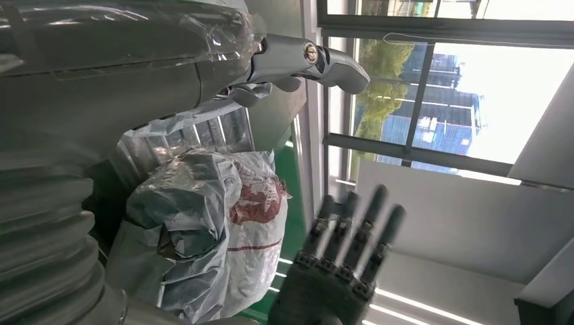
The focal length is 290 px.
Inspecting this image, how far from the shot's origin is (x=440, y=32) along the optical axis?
219.6 centimetres

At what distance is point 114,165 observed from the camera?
0.236 meters

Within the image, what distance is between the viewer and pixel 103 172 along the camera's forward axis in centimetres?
22.8

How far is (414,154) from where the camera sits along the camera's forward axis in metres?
2.783
